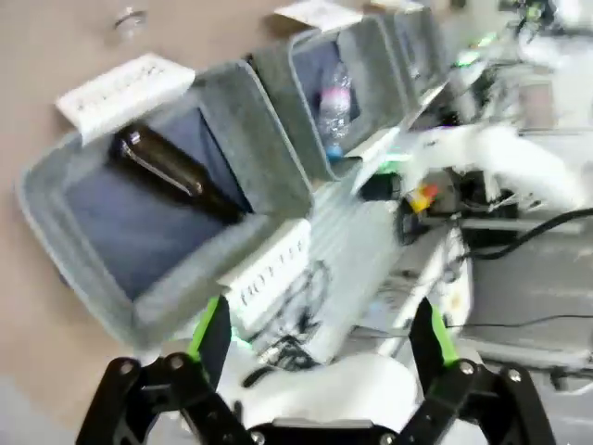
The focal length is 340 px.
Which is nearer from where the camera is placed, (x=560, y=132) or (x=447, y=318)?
(x=447, y=318)

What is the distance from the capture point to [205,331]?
0.111 metres

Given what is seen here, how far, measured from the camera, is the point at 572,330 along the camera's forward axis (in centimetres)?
209.3

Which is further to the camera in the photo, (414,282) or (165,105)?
(414,282)

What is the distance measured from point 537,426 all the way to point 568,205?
85.0 cm

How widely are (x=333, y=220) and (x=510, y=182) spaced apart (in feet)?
1.574

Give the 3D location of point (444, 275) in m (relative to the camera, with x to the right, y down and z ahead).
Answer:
(0.552, 0.181, 1.167)

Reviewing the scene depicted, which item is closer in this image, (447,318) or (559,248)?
(447,318)

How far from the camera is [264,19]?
18.87 inches

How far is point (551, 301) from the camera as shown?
7.740 feet

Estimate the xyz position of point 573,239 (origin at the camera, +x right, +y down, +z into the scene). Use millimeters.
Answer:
(2745, 121, 2530)

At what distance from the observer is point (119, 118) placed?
0.280m

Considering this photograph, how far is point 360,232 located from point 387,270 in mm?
219

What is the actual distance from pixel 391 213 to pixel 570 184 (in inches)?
22.65

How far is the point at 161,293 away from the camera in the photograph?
38.4cm

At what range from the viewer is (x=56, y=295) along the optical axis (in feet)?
1.000

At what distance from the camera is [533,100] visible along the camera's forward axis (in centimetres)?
207.6

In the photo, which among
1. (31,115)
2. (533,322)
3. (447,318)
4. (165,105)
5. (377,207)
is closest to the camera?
(31,115)

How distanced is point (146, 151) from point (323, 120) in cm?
31.6

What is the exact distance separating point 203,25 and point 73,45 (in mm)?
189

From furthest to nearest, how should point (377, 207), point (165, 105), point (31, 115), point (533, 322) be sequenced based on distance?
point (533, 322), point (377, 207), point (165, 105), point (31, 115)

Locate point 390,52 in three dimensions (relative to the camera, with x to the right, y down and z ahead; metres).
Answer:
(0.181, -0.337, 0.571)

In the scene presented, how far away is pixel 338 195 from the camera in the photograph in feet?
2.797
